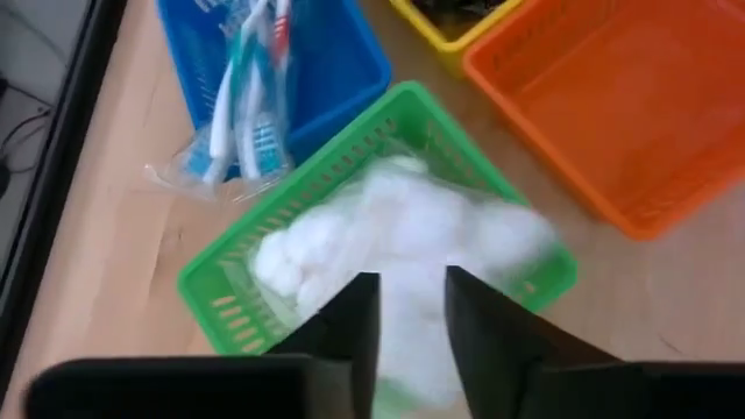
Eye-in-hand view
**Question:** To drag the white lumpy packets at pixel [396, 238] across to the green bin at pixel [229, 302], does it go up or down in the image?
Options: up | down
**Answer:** down

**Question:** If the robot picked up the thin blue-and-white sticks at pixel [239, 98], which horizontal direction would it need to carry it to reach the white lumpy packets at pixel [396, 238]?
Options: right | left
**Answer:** right

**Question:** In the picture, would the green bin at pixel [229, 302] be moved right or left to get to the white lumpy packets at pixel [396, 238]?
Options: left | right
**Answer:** right

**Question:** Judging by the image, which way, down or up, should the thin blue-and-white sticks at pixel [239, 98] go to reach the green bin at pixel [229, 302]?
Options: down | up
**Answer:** down

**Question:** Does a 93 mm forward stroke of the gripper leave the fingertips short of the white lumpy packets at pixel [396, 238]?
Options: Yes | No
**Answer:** No

